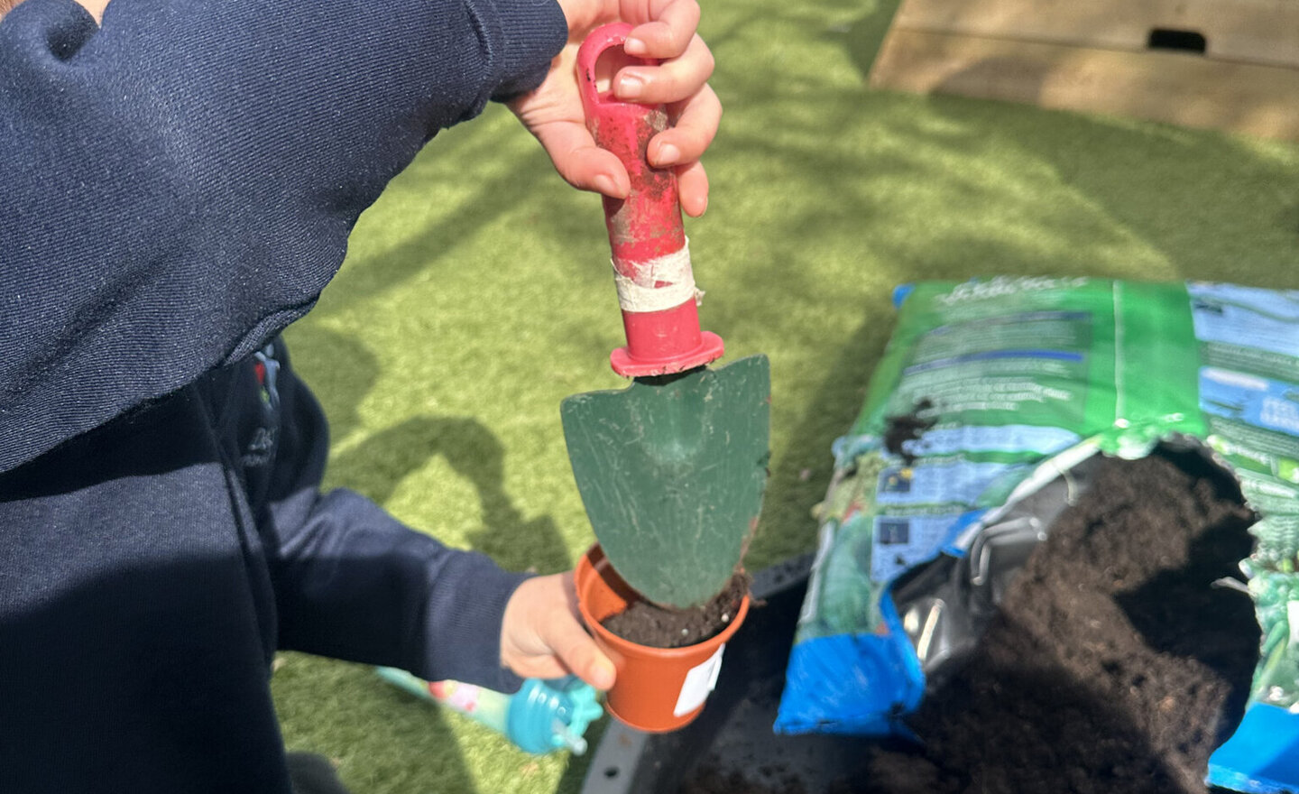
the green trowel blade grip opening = 7.4 cm.
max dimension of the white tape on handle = 2.6 cm.
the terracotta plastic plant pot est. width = 7.4 cm.
